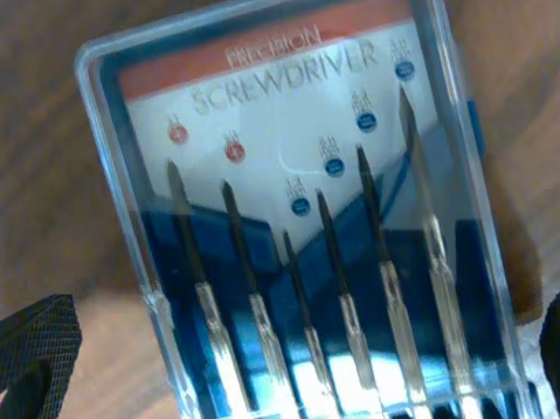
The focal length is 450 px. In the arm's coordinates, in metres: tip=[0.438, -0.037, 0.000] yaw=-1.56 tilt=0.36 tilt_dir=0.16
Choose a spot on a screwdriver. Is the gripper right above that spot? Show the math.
Screwdriver: pixel (218, 336)
Where the gripper would land: (286, 326)
Offset right in the image ≈ -0.015 m
Offset up in the image ≈ -0.003 m
Image right, in the arm's axes = (cos(yaw), sin(yaw)) = (cos(-1.56), sin(-1.56)) = (0.011, -1.000)
Image up, in the arm's axes = (-sin(yaw), cos(yaw)) = (1.000, 0.011)
Move = offset right × image right + offset up × image up = -0.015 × (0.011, -1.000) + (-0.003) × (1.000, 0.011) = (-0.003, 0.015) m
Goal = tip + move = (0.438, -0.037) + (-0.003, 0.015) = (0.435, -0.022) m
Length of the move = √((-0.003)² + 0.015²) = 0.015 m
Lined up (within 0.02 m)? 0.015 < 0.02, so yes
